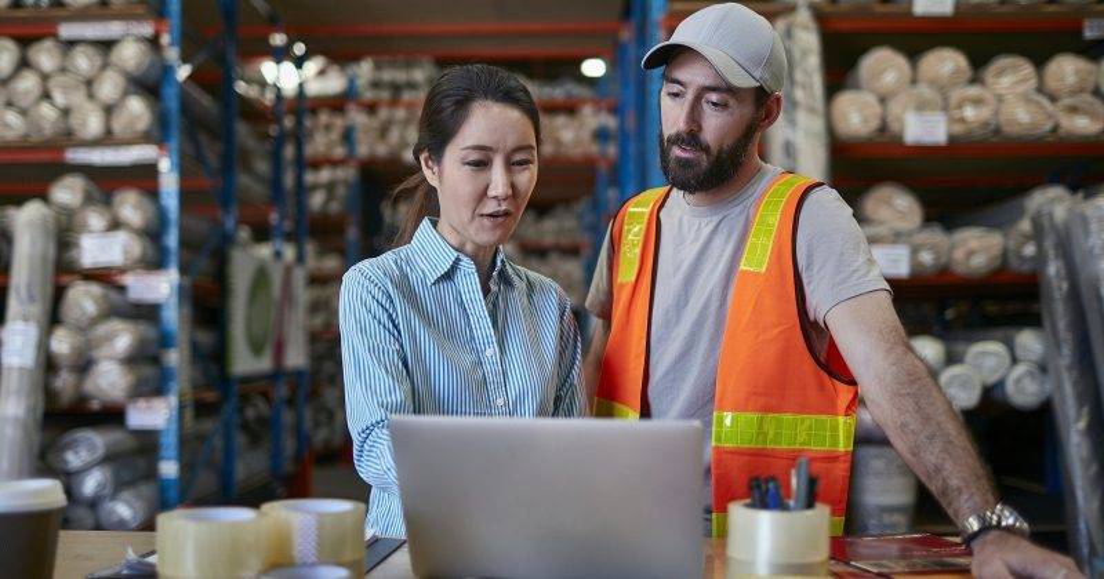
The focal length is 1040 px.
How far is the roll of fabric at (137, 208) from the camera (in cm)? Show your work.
Edges: (111, 209), (158, 209)
Actual span ≈ 21.3 cm
Apparent span = 158 - 111 = 47 px
Depth = focal length × actual span / apparent span = 1040 × 21.3 / 47 = 471.3 cm
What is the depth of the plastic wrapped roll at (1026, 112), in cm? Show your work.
Edges: (996, 115), (1055, 115)
Actual span ≈ 24.0 cm
Apparent span = 1055 - 996 = 59 px
Depth = focal length × actual span / apparent span = 1040 × 24.0 / 59 = 423.1 cm
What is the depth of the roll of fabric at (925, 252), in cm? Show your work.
Edges: (928, 223), (928, 275)
Actual span ≈ 20.7 cm
Apparent span = 275 - 223 = 52 px
Depth = focal length × actual span / apparent span = 1040 × 20.7 / 52 = 414.0 cm
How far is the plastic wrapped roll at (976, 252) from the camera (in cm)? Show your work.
Edges: (949, 252), (1004, 252)
Actual span ≈ 22.3 cm
Apparent span = 1004 - 949 = 55 px
Depth = focal length × actual span / apparent span = 1040 × 22.3 / 55 = 421.7 cm
